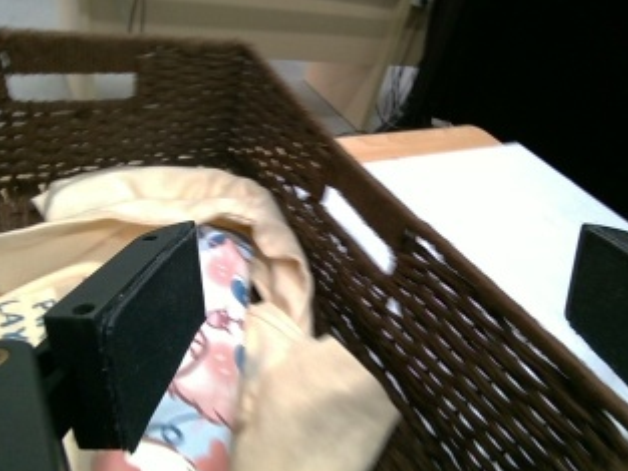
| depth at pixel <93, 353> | 6.5 centimetres |
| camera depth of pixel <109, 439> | 6.9 centimetres |
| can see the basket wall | true |
